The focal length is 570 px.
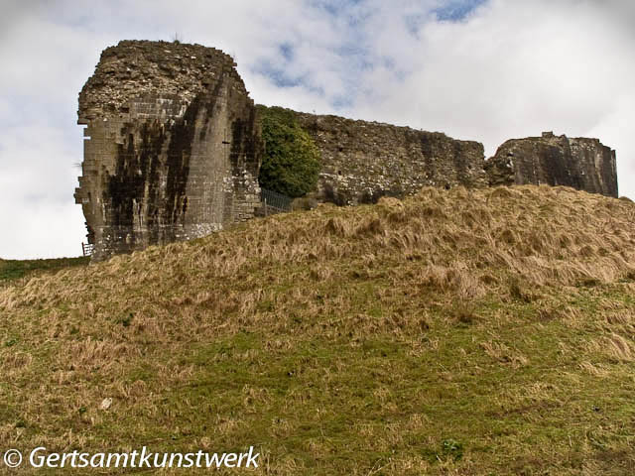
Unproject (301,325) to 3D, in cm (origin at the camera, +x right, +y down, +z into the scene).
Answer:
(-29, 157, 1016)

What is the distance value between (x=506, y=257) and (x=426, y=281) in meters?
2.27

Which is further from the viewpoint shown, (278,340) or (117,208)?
(117,208)

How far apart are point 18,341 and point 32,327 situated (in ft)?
1.73

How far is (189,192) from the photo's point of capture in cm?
1602

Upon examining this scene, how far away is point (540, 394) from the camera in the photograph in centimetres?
741

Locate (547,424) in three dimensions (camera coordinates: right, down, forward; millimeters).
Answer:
(2720, 2215, 6723)

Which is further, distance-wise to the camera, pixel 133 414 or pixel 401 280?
pixel 401 280

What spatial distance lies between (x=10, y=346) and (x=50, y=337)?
645mm

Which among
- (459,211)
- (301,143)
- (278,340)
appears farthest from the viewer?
(301,143)

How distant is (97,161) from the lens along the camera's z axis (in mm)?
15742

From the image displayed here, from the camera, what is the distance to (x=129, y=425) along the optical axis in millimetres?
7723

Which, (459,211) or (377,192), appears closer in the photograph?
(459,211)

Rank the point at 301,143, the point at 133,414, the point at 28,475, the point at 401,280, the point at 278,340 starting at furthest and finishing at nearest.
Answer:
the point at 301,143
the point at 401,280
the point at 278,340
the point at 133,414
the point at 28,475

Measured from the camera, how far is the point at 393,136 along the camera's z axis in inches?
872

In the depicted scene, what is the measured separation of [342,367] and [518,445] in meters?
3.05

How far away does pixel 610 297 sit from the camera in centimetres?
1074

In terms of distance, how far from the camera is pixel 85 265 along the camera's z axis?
638 inches

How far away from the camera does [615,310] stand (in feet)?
33.0

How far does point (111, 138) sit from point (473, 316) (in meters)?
11.3

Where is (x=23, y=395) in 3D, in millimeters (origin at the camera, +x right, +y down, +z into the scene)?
(-4373, 2337, 8438)

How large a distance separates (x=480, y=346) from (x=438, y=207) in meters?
6.51

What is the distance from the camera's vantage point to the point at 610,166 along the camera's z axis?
1073 inches
